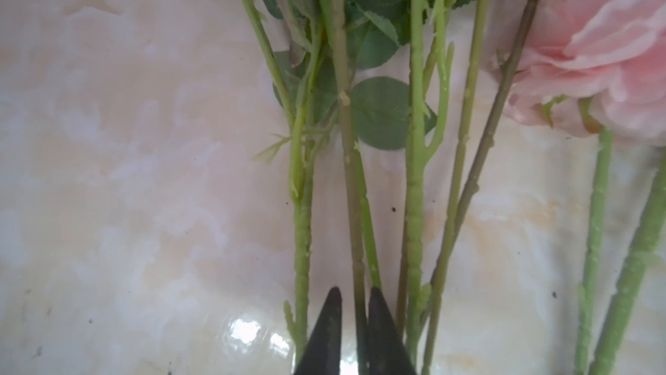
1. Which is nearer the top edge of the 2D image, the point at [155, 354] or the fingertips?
the fingertips
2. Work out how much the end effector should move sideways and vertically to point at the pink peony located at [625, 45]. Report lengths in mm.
right: 84 mm / up: 82 mm
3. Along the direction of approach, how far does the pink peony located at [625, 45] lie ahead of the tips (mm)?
about 21 mm
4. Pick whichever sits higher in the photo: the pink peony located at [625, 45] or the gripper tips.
the pink peony located at [625, 45]
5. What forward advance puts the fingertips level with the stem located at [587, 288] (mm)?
about 13 mm
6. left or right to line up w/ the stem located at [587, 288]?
right
